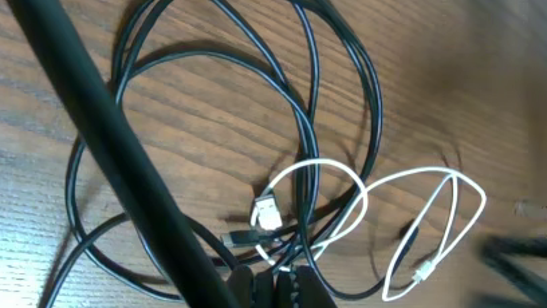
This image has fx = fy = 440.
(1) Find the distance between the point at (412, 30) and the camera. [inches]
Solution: 12.7
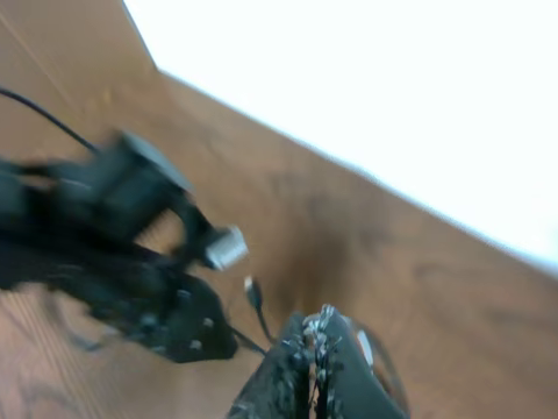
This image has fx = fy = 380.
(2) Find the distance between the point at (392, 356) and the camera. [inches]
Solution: 18.2
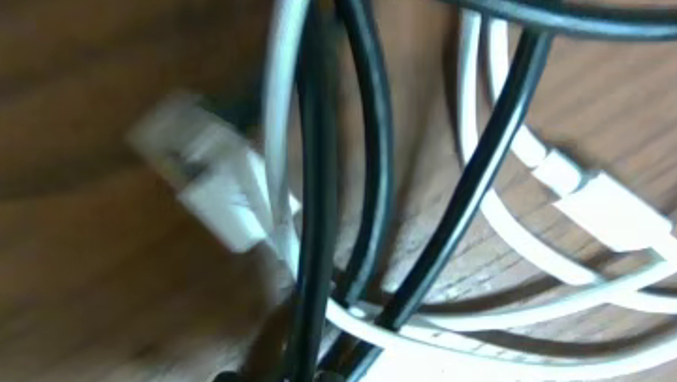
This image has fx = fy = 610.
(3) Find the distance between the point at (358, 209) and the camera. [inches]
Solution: 4.0
